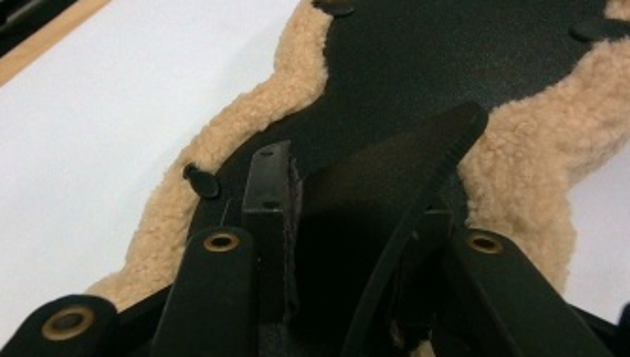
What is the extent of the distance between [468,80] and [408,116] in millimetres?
20

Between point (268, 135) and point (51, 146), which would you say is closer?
point (268, 135)

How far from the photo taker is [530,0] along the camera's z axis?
0.128 meters

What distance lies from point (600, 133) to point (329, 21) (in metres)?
0.106

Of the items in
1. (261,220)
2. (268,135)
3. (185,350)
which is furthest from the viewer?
(268,135)

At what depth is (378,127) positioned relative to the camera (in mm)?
124

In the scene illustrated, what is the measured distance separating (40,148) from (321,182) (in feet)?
0.716

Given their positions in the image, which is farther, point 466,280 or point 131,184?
point 131,184

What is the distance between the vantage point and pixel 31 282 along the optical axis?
18.6 centimetres

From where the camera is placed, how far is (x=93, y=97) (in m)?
0.257

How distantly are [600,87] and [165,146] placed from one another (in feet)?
0.629

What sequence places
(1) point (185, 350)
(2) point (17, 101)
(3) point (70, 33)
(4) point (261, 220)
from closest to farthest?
(1) point (185, 350) → (4) point (261, 220) → (2) point (17, 101) → (3) point (70, 33)

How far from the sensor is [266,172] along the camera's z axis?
0.294 feet

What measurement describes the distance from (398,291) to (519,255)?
23 mm

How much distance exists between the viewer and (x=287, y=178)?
0.091 m

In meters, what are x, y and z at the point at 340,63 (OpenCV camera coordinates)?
(0.009, -0.043, 0.151)

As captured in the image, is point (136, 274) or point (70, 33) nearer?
point (136, 274)

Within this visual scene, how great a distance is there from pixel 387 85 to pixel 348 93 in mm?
14

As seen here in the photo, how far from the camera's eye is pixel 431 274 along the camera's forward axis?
8.3 centimetres

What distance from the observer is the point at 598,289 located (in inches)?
5.61

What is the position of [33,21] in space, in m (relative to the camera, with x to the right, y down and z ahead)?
(-1.145, -0.636, 1.567)

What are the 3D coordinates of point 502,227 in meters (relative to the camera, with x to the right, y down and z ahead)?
(0.041, 0.011, 0.092)

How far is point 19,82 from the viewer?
0.286 metres
